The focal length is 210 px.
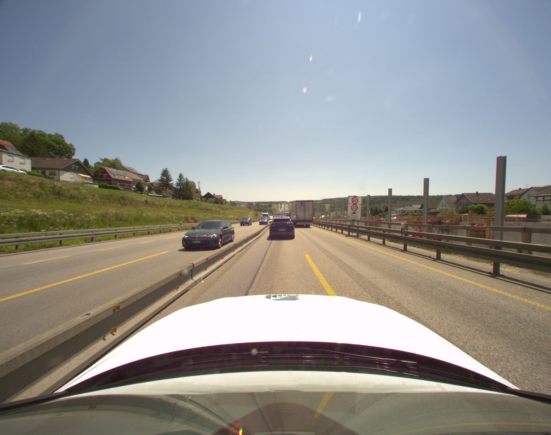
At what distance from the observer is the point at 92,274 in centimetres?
581

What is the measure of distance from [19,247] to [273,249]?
12660 mm

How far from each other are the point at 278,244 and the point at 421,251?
6.71m

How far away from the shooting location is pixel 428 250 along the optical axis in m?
9.20

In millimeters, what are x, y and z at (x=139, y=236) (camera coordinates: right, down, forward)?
(-12258, 1779, 18072)

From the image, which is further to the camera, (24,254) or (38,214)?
(38,214)

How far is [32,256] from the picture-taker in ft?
29.8

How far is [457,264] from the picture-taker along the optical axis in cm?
653

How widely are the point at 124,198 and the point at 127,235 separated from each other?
146 ft

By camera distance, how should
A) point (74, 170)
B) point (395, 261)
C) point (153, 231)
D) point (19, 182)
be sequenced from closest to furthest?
1. point (395, 261)
2. point (153, 231)
3. point (19, 182)
4. point (74, 170)

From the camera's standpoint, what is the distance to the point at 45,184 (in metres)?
34.0

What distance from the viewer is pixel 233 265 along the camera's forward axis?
6625 mm

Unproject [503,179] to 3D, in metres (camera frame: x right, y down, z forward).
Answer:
(10.55, -1.73, 9.71)

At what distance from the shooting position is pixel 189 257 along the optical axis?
819 cm

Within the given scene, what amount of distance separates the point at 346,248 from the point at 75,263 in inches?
432

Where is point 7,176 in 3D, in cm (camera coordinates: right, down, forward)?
(-3974, -573, 3008)

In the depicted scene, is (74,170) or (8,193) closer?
(8,193)

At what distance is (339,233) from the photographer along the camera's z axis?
722 inches

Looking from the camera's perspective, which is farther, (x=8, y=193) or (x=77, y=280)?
(x=8, y=193)

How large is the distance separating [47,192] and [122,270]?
136 feet

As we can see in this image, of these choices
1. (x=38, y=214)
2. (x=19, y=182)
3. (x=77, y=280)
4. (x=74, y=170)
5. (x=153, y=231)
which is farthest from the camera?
(x=74, y=170)

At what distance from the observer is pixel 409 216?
46890 mm

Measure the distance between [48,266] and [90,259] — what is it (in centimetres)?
121
